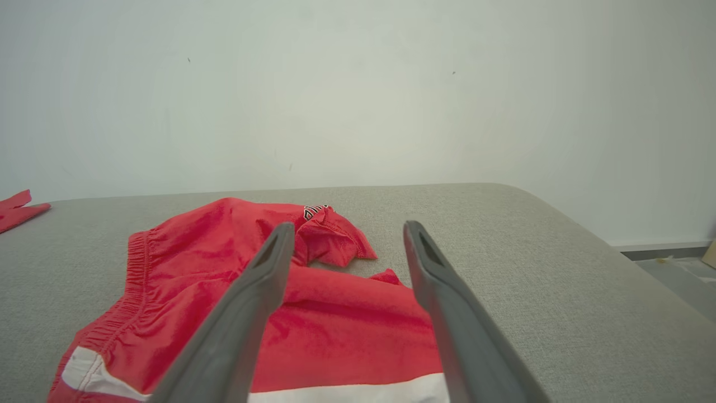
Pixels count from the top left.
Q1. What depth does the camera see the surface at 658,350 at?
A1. 8.4 inches.

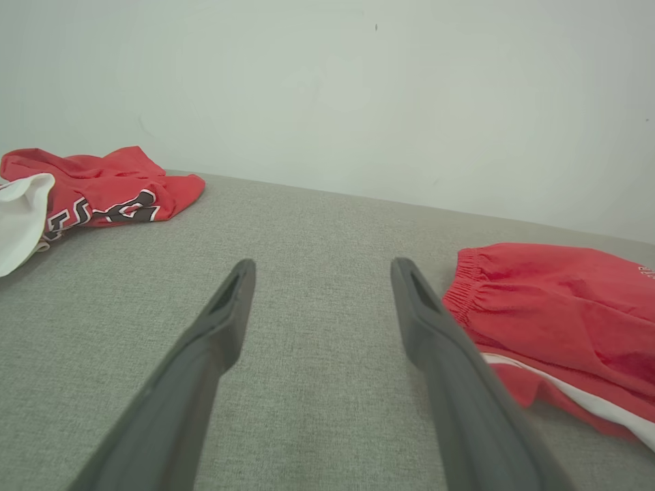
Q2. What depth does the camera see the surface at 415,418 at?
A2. 8.1 inches.

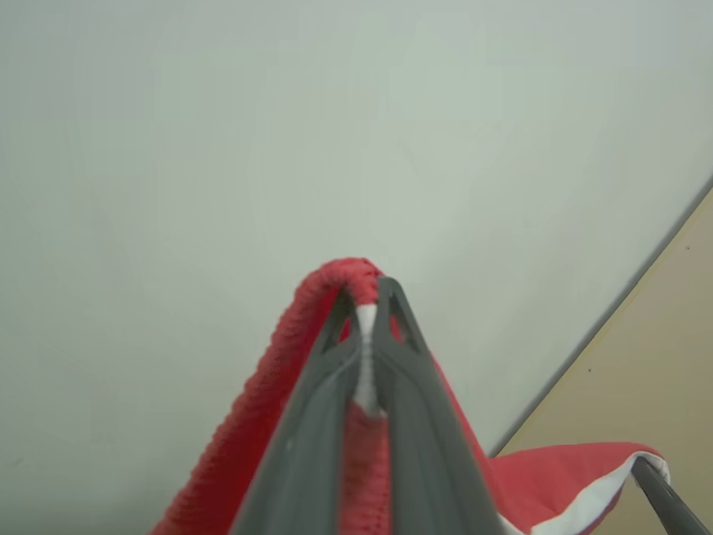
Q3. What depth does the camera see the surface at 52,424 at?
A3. 16.0 inches.

